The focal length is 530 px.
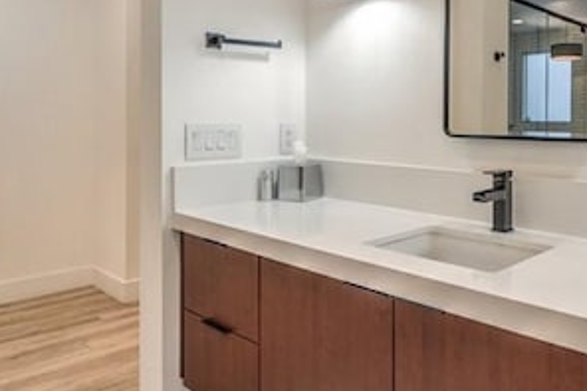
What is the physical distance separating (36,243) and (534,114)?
3.50 meters

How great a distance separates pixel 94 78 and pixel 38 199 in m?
0.87

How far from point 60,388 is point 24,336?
2.54ft

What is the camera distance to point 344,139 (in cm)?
207

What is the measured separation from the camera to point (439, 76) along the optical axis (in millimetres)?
1687

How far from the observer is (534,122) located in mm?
1428

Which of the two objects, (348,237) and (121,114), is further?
(121,114)

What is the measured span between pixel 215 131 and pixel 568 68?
1230mm

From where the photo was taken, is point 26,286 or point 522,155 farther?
point 26,286

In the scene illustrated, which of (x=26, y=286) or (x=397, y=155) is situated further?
(x=26, y=286)

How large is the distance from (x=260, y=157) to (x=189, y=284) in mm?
520

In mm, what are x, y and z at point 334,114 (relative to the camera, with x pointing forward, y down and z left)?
(2101, -327, -172)

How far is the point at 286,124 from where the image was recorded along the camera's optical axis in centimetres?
218

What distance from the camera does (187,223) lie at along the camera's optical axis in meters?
1.88

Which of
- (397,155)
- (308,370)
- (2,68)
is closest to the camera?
(308,370)

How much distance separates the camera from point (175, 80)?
1.90 meters

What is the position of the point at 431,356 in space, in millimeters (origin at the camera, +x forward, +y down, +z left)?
(1076, 321, -284)

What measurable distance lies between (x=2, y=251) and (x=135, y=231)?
817mm

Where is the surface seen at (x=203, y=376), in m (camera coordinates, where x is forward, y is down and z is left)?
(1.90, 0.56, 0.25)

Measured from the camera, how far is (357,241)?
1.40 m

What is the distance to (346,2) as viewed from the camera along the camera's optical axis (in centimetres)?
200

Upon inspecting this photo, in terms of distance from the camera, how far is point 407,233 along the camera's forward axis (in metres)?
1.53

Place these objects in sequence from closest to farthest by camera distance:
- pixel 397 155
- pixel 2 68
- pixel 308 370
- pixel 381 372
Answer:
pixel 381 372 → pixel 308 370 → pixel 397 155 → pixel 2 68
